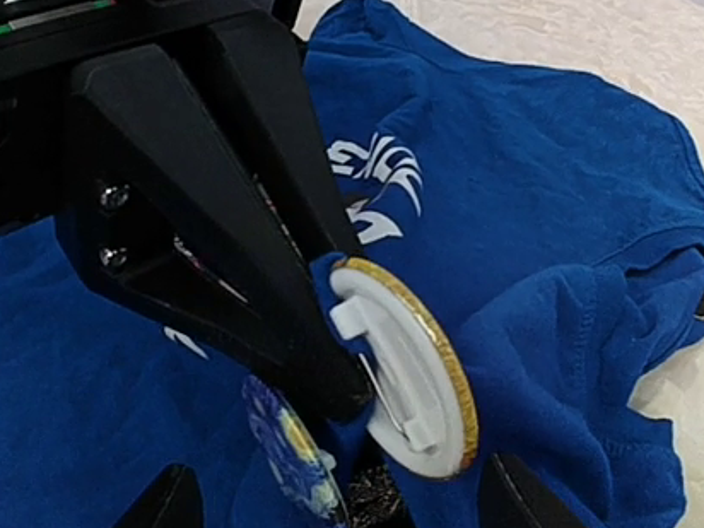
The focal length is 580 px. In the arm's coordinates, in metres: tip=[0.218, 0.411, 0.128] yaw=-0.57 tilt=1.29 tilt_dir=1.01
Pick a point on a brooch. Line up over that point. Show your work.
Brooch: at (412, 364)
Going straight down, the gripper lands at: (334, 493)
Error right in the image ≈ 0.012 m
Error up in the image ≈ 0.010 m
Image right, in the arm's axes = (cos(yaw), sin(yaw)) = (cos(-0.57), sin(-0.57)) = (0.842, -0.540)
Image up, in the arm's axes = (-sin(yaw), cos(yaw)) = (0.540, 0.842)
Move = error right × image right + error up × image up = 0.012 × (0.842, -0.540) + 0.010 × (0.540, 0.842) = (0.016, 0.002) m
Goal = tip + move = (0.218, 0.411) + (0.016, 0.002) = (0.234, 0.413) m
Distance to move = √(0.016² + 0.002²) = 0.016 m
Lined up to begin with (within 0.02 m)? 0.016 < 0.02, so yes
